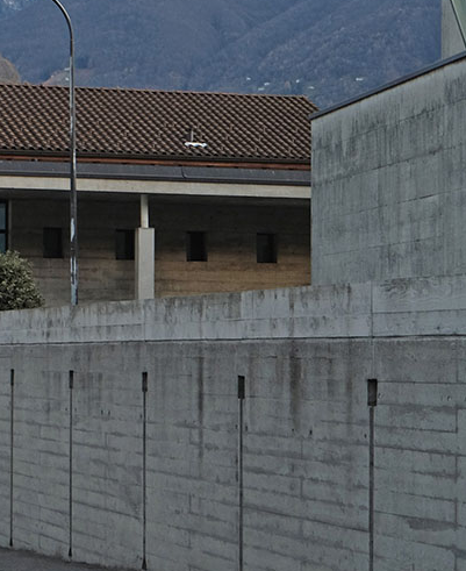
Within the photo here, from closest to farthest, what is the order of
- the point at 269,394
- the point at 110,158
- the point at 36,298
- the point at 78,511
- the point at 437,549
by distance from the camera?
the point at 437,549, the point at 269,394, the point at 78,511, the point at 36,298, the point at 110,158

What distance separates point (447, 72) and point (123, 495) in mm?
9113

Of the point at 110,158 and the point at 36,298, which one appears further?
the point at 110,158

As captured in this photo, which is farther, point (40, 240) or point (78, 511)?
point (40, 240)

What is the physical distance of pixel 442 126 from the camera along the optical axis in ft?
93.5

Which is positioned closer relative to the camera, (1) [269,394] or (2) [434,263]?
(1) [269,394]

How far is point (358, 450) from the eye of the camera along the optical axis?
17.8 metres

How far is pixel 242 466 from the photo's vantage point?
21160 mm

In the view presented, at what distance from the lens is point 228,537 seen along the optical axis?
850 inches

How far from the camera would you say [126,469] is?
25.9m

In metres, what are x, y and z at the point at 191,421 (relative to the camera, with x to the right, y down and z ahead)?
(-0.58, 1.90, 23.01)

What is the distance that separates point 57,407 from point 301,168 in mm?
22931

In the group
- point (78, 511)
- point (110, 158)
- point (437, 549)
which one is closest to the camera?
point (437, 549)

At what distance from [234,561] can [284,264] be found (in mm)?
26296

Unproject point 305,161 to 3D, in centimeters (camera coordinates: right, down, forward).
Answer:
(228, -394, 5183)

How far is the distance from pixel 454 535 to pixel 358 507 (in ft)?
7.36

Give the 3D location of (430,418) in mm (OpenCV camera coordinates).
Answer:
(1952, 1309, 16167)

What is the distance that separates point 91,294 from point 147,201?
3297mm

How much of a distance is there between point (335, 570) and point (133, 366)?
7.92m

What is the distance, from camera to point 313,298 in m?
18.6

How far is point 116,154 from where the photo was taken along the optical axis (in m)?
51.5

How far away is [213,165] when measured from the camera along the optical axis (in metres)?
51.5

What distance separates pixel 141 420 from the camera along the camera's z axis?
82.4 feet
